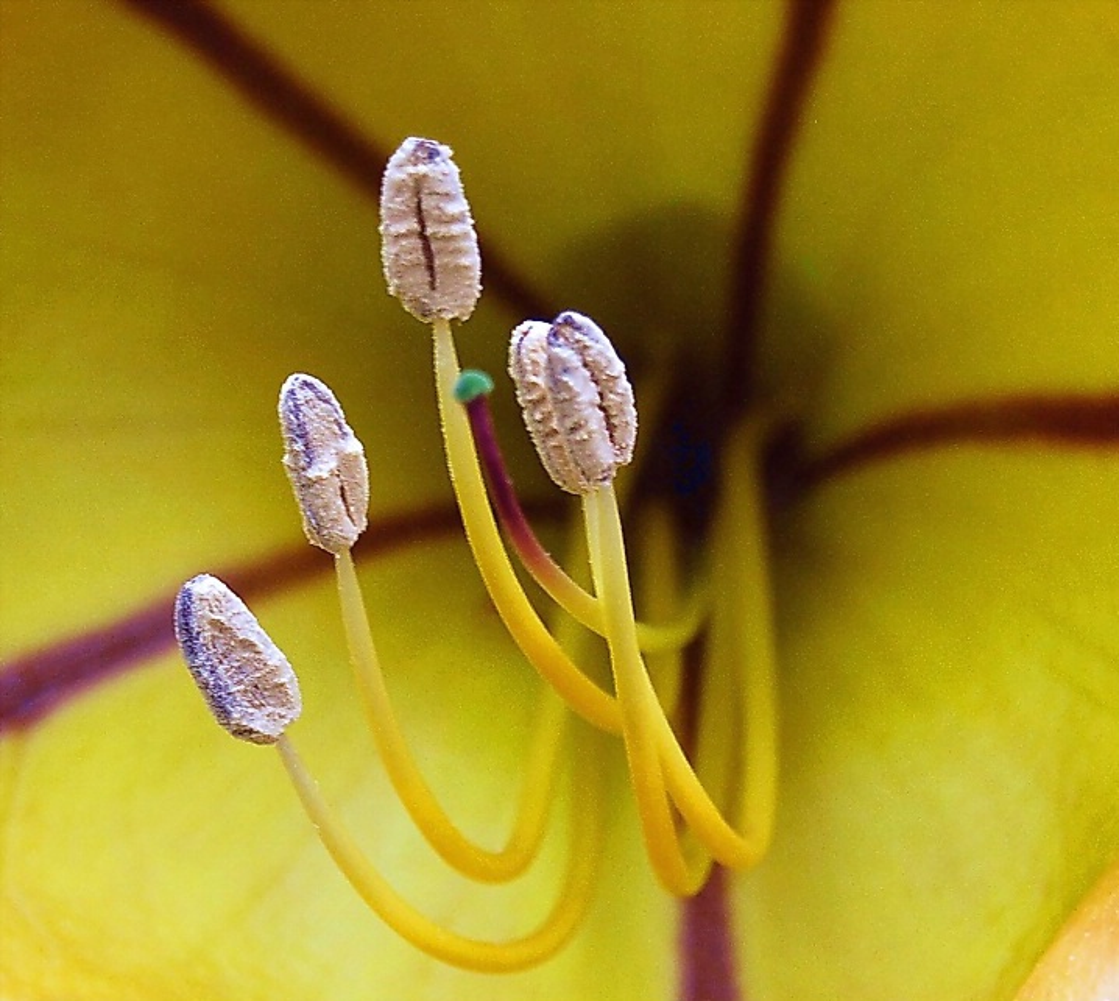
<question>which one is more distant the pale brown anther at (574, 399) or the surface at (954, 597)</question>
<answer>The surface at (954, 597).</answer>
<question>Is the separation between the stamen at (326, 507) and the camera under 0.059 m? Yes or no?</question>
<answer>No.</answer>
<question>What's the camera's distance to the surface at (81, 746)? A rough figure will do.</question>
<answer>0.17 m.</answer>
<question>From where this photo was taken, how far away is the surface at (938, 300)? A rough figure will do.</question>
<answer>0.17 m.</answer>
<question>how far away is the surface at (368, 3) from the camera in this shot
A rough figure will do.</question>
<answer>0.16 m.</answer>
